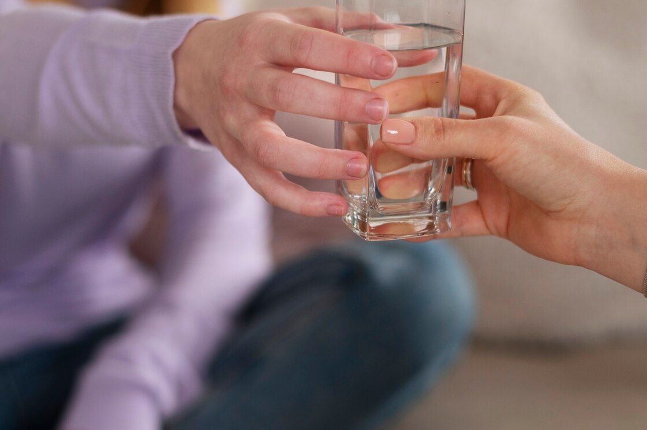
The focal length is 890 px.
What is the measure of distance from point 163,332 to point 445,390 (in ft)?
1.35

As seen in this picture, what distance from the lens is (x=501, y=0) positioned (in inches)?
49.3

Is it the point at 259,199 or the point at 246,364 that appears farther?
the point at 259,199

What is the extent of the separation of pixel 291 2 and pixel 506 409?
63 centimetres

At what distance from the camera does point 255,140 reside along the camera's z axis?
518mm

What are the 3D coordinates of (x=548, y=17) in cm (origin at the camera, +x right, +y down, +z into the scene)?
(31, -27, 125)

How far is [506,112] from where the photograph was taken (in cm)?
55

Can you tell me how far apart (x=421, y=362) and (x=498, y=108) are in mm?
524

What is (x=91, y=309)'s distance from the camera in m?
1.14

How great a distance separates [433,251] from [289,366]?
8.8 inches

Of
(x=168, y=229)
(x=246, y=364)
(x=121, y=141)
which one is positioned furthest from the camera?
(x=168, y=229)

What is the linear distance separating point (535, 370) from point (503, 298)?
4.4 inches

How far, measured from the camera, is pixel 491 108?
0.58 meters

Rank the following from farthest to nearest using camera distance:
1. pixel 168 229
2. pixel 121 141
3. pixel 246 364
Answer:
1. pixel 168 229
2. pixel 246 364
3. pixel 121 141

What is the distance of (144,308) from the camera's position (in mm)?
1085

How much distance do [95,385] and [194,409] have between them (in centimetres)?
11

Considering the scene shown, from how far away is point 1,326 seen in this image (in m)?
1.06

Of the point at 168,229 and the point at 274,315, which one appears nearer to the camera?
the point at 274,315

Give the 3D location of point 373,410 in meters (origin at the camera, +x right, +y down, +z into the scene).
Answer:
(0.06, 0.23, 1.04)

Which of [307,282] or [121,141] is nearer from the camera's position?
[121,141]

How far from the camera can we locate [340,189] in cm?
58

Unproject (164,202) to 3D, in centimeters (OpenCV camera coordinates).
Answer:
(-24, -2, 131)

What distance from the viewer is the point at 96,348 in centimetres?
111
